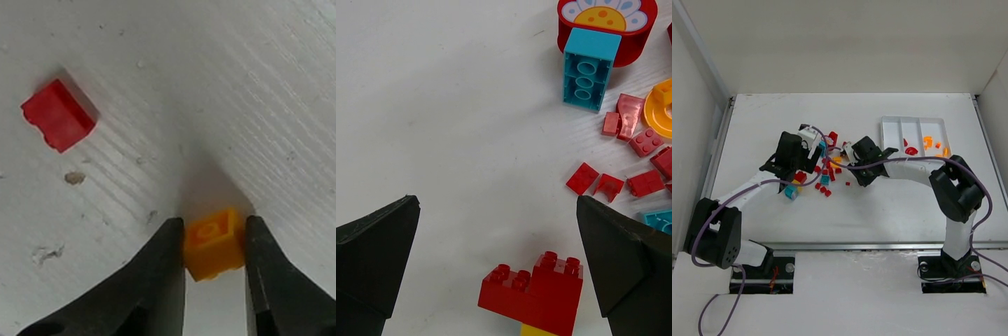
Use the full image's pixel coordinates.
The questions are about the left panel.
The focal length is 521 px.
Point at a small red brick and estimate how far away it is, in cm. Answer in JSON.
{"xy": [58, 114], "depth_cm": 13.1}
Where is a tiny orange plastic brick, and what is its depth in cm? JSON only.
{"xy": [213, 243], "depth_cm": 13.7}
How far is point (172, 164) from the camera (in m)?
0.14
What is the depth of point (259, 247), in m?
0.12
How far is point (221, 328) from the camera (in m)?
0.17
